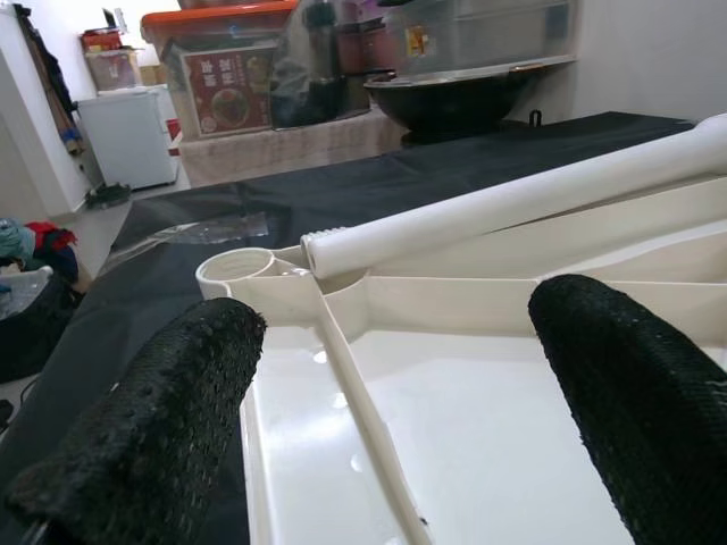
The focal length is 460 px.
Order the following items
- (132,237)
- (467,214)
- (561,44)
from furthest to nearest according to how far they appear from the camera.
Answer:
1. (561,44)
2. (132,237)
3. (467,214)

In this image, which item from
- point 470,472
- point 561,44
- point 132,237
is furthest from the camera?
point 561,44

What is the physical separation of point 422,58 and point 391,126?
10.59 inches

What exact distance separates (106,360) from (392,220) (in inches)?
7.96

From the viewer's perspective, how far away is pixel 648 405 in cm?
6.6

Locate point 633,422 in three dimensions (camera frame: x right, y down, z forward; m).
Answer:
(0.040, 0.023, 0.069)

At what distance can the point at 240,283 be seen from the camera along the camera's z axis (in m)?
0.291

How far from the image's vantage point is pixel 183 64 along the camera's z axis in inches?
40.27

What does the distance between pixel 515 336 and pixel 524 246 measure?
8.0 cm

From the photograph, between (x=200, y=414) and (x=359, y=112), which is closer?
(x=200, y=414)

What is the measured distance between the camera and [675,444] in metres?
0.061

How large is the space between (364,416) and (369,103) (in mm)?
1165

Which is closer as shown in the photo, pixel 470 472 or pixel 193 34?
pixel 470 472

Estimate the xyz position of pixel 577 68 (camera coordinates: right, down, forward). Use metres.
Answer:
(0.401, -0.386, 0.882)

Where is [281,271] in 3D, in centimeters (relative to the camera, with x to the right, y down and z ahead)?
(-5.8, 0.1, 30.9)

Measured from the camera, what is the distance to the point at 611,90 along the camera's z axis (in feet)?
2.700

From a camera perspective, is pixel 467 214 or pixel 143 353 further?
pixel 467 214

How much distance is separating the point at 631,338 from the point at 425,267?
0.733ft

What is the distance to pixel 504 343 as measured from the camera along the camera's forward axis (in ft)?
0.836

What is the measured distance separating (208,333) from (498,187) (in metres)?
0.273

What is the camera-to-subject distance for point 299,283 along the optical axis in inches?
11.16

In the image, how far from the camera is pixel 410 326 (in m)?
0.276

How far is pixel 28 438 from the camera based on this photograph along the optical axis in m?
0.237
